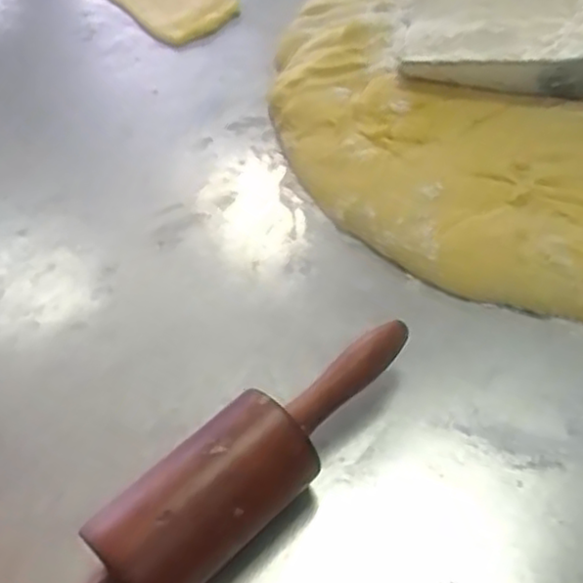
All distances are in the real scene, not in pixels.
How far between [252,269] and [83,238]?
0.14 metres

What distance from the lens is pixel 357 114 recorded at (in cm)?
58.3

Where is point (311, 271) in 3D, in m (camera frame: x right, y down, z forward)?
(0.015, -0.014, 0.526)

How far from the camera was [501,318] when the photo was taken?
1.608ft

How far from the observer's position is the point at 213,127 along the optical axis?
631mm

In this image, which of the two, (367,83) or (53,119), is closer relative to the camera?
(367,83)

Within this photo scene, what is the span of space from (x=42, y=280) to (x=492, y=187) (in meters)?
0.33

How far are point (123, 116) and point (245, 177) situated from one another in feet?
0.48

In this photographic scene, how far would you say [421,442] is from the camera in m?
0.42

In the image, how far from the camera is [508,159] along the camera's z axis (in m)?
0.53

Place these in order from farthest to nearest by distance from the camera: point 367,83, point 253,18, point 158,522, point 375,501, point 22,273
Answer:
point 253,18 → point 367,83 → point 22,273 → point 375,501 → point 158,522

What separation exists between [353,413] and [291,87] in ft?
0.99

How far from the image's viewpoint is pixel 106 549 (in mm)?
340

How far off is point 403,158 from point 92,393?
0.912ft

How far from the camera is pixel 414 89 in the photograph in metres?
0.58

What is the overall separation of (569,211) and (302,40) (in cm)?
30.4

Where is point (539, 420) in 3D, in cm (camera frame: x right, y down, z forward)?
(14.7, 7.6, 42.6)

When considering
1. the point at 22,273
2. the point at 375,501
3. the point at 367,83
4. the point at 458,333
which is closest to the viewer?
the point at 375,501

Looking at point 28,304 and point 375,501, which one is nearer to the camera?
point 375,501

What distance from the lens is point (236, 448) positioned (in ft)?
1.20

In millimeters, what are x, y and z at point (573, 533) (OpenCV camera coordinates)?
(153, 131, 386)

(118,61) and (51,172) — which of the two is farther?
(118,61)

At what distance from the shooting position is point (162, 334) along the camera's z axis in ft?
1.62
